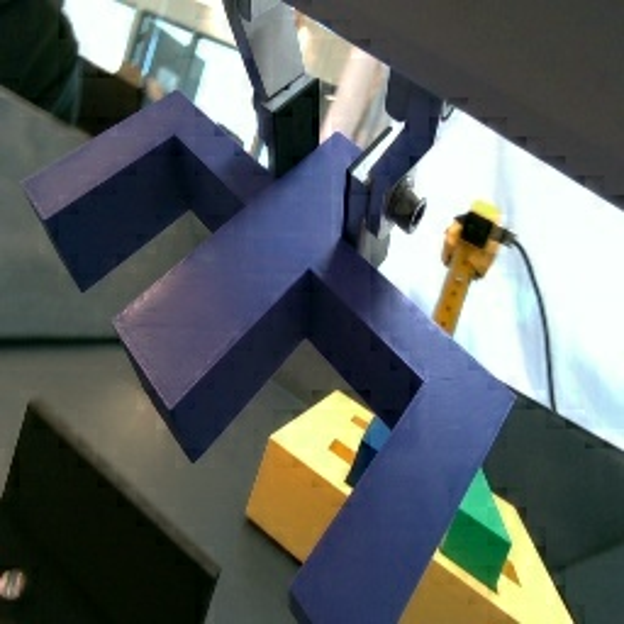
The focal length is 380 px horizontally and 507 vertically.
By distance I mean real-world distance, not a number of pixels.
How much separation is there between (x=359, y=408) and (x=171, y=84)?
185.3 cm

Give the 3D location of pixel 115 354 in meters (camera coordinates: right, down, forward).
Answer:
(-0.209, 0.036, 0.418)

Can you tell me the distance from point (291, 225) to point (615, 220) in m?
0.703

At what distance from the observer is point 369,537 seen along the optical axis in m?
0.115

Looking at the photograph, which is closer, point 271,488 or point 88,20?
point 271,488

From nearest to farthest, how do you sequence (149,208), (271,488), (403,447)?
(403,447)
(149,208)
(271,488)

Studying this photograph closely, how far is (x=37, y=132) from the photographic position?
1.345ft

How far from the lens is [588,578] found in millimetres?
437

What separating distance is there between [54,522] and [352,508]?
0.496 feet

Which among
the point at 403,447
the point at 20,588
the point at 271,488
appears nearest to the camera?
the point at 403,447

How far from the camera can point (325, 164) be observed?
0.189 meters

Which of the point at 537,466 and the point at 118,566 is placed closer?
the point at 118,566

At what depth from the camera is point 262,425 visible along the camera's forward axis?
0.450 m

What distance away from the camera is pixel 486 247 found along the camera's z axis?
0.579 meters

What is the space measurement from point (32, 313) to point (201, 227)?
0.361 metres

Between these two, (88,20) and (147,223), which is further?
(88,20)

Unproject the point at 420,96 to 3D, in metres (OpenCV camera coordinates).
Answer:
(0.040, -0.057, 0.133)

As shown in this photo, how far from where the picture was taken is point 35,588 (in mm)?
166

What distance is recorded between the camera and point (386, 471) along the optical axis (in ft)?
0.407

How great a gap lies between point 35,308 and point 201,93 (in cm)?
160.8

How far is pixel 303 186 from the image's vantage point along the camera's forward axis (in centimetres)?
18.1

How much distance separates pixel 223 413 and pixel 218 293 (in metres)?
0.037

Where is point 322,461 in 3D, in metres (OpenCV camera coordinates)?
(0.014, 0.086, 0.291)
